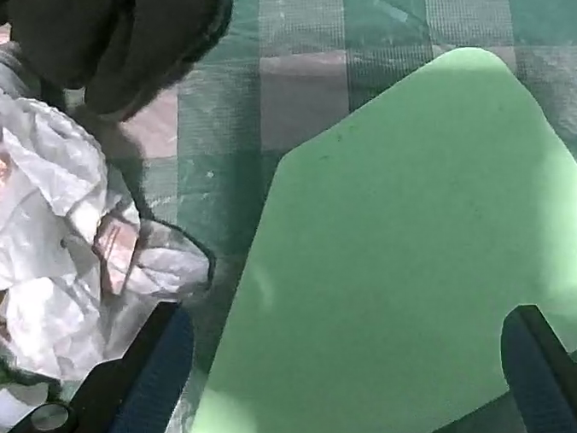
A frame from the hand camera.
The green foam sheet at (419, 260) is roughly 0.10 meters across.
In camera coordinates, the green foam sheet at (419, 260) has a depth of 0.16 meters.
